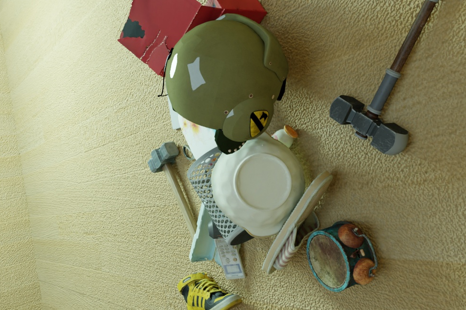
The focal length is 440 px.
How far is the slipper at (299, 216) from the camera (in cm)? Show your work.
Edge pixels: (332, 173), (268, 274)
Actual size across the view ~ 23.6 cm
Size in the image = sqrt((332 - 268)**2 + (274 - 173)**2) = 120 px
Depth = focal length * actual size / size in the image = 440 * 23.6 / 120 = 86.5 cm
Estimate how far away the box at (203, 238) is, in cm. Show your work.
Edge pixels: (202, 203), (216, 262)
Actual size across the view ~ 15.4 cm
Size in the image = sqrt((216 - 202)**2 + (262 - 203)**2) = 61 px
Depth = focal length * actual size / size in the image = 440 * 15.4 / 61 = 111.1 cm
